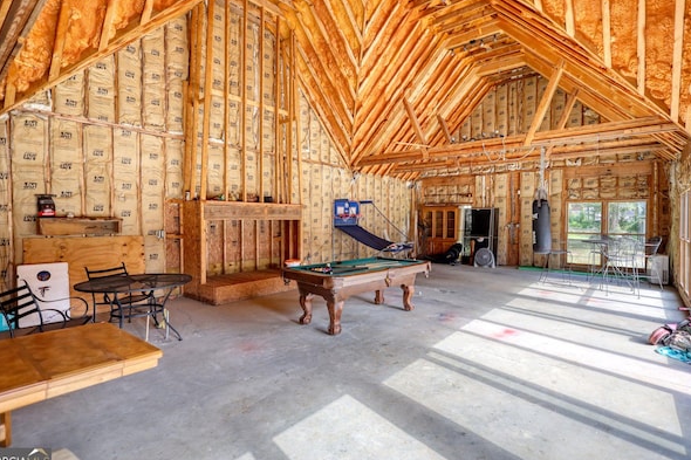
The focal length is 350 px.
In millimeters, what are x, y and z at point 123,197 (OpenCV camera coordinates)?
(-3903, -584, 6181)

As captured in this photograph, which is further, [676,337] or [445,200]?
[445,200]

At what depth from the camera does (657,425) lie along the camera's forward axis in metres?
2.69

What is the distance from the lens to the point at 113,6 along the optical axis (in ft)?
13.0

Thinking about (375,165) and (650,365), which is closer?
(650,365)

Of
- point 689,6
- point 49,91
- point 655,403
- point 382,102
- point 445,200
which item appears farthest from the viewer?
point 445,200

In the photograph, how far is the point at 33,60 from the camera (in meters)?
4.36

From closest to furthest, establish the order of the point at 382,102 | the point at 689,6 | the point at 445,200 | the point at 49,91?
the point at 689,6 → the point at 49,91 → the point at 382,102 → the point at 445,200

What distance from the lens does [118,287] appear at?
409 cm

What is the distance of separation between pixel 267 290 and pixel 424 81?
21.7 feet

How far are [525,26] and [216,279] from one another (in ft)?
24.2

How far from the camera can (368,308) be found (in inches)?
241

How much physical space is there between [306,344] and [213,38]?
6.47 meters

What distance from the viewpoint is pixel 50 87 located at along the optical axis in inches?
200

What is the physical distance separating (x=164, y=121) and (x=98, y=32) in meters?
2.43

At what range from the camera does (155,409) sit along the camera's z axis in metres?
2.95

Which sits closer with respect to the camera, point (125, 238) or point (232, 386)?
point (232, 386)

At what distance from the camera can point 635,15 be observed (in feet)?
13.2

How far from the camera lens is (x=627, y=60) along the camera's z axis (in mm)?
4496

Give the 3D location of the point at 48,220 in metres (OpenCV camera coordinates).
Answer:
(-4.42, -0.14, 5.25)

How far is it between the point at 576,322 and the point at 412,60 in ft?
21.5

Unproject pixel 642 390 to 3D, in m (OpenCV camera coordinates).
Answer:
(2.79, 1.50, 3.24)

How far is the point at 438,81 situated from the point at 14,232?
31.1 feet
